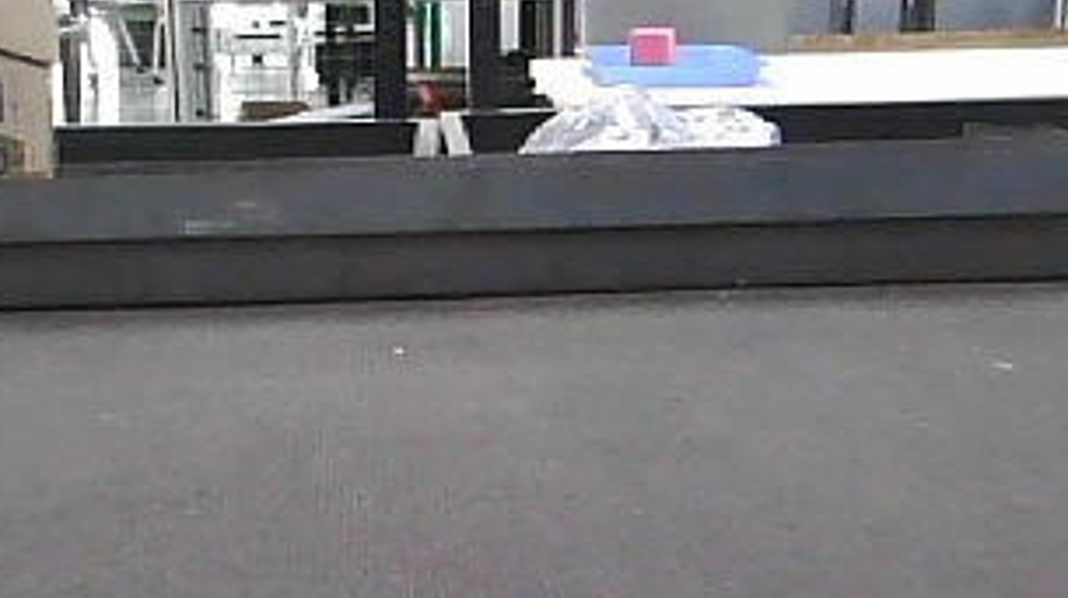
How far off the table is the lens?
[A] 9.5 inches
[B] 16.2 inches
[A]
